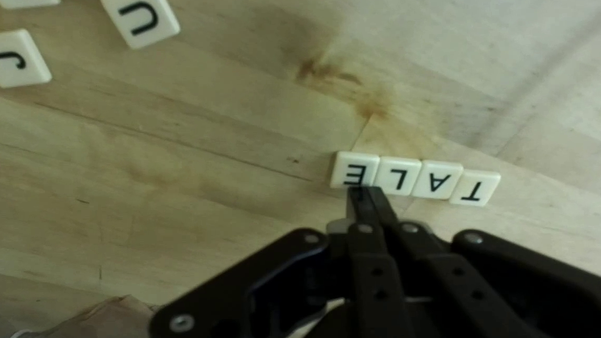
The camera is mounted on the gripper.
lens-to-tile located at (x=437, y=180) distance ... 173 mm
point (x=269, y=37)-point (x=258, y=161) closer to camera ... point (x=269, y=37)
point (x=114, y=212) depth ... 182 mm
